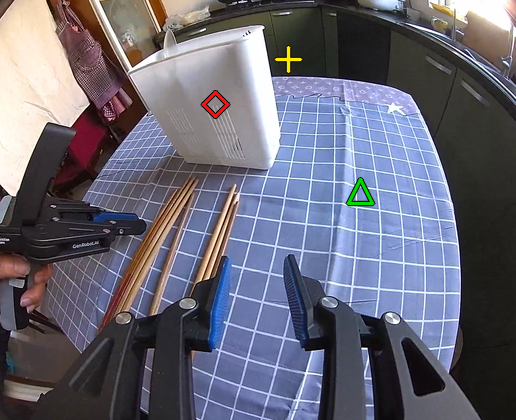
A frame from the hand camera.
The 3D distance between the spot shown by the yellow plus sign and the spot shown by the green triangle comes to 1.740 meters.
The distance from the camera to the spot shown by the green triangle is 0.215 meters.
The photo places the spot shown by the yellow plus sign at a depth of 1.439 meters.
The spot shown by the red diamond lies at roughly 0.181 meters from the camera.
